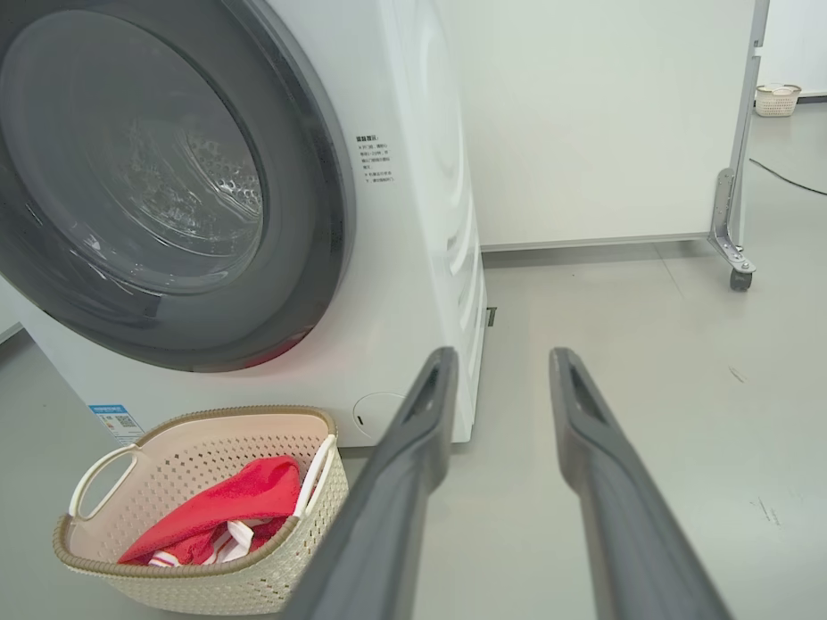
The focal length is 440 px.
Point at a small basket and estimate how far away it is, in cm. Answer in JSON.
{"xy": [202, 447], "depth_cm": 59.0}
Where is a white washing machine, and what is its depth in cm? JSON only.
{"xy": [189, 152], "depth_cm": 44.6}
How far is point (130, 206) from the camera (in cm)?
48.6
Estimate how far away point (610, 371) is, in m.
0.74
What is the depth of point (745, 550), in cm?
46.4
